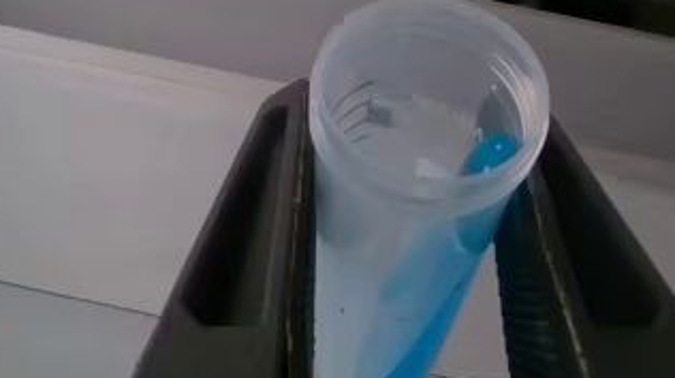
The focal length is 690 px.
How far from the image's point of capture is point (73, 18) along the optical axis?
1.136 meters

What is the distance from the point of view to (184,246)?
1039mm

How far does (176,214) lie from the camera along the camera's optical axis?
1008 millimetres

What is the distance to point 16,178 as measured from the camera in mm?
1006

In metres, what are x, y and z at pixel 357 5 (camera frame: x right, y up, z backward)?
(0.033, 0.295, -1.089)

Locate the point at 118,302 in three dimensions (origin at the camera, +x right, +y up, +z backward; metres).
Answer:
(-0.348, -0.178, -1.111)

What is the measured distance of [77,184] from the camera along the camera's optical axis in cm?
100.1

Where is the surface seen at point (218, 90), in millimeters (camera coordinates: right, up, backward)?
(-158, 132, -914)

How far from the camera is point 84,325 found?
1.115 metres

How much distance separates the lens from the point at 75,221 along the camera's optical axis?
103.5 cm

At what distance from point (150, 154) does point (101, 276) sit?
0.813ft

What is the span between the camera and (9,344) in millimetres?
1105

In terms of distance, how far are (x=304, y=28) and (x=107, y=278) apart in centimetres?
50.4

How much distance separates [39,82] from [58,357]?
450 millimetres

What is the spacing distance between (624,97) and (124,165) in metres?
0.793

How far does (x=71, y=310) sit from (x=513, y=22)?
845 millimetres

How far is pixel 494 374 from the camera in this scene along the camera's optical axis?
1091 mm
